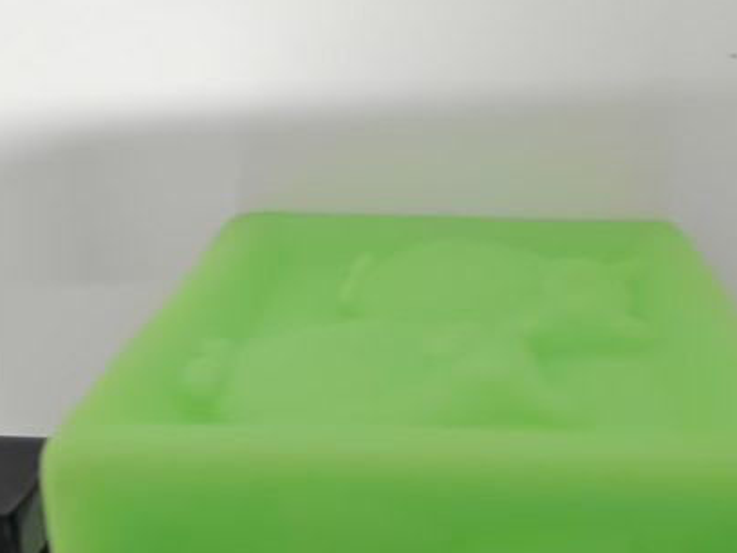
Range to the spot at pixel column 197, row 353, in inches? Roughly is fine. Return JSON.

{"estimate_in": 3}

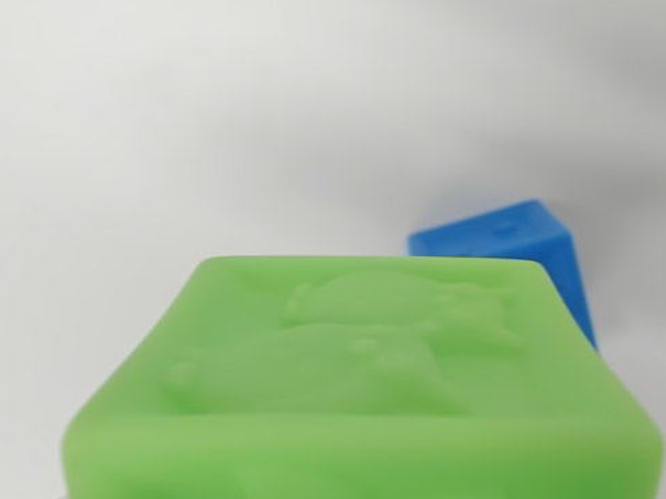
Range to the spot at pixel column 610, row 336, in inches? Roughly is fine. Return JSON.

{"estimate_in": 11}

